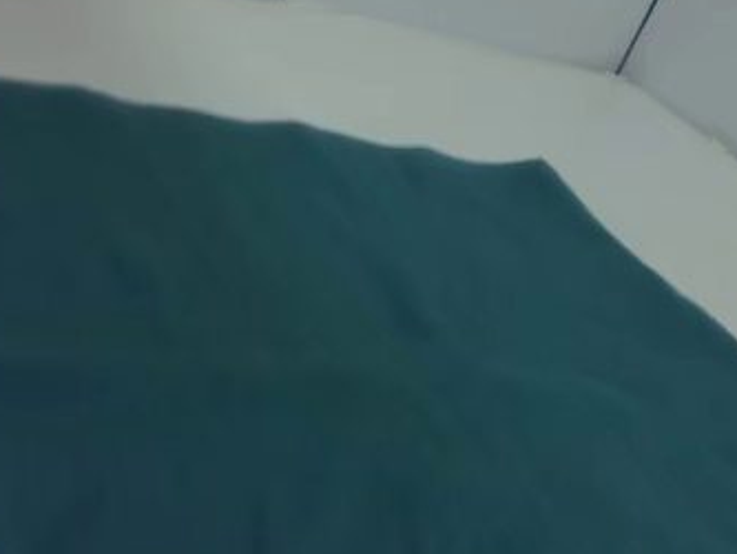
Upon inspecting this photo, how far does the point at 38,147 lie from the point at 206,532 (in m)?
0.257

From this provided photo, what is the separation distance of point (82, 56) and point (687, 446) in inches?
15.57

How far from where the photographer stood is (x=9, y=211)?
56.9cm

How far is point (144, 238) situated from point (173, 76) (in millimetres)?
226

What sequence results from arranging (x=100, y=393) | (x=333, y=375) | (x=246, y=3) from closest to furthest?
(x=100, y=393) < (x=333, y=375) < (x=246, y=3)

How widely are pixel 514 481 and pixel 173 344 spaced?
149 mm

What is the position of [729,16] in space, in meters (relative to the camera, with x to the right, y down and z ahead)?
(0.307, -0.223, 1.185)

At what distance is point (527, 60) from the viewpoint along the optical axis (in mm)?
1174

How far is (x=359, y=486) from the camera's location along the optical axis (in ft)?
1.655

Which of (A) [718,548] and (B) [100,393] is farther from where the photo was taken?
(A) [718,548]

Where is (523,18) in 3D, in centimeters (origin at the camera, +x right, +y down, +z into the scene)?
(13.3, -22.3, 117.5)

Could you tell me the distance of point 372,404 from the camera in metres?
0.559

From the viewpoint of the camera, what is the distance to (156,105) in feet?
2.391

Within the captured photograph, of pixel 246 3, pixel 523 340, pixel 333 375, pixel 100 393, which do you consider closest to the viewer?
pixel 100 393

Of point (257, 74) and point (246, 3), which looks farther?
point (246, 3)

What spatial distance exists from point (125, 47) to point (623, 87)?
22.42 inches

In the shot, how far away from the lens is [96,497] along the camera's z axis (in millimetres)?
436

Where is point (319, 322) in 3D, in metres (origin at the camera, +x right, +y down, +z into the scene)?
(-0.022, 0.020, 0.602)

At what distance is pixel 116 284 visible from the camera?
554 millimetres

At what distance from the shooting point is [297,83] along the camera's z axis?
0.883m

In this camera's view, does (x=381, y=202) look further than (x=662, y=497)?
Yes

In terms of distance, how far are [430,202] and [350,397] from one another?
24.3 cm

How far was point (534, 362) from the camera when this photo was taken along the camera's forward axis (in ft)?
2.157
